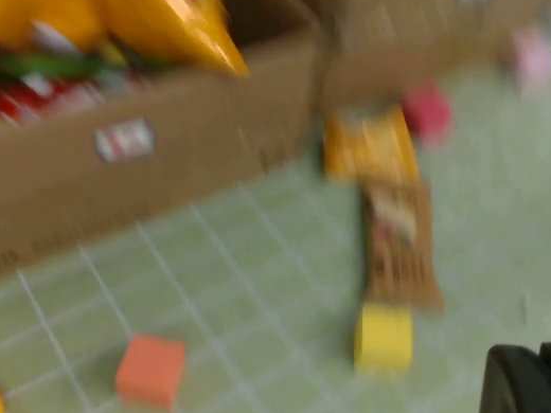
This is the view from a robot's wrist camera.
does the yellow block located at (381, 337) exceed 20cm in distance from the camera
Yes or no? Yes.
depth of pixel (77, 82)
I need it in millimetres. ~515mm.
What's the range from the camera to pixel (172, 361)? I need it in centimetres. ~42.5cm.
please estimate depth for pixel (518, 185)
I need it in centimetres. ~61.2cm.
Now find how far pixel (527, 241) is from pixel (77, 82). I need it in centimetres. ~40.2cm.
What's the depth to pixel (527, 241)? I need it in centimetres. ~56.4cm.
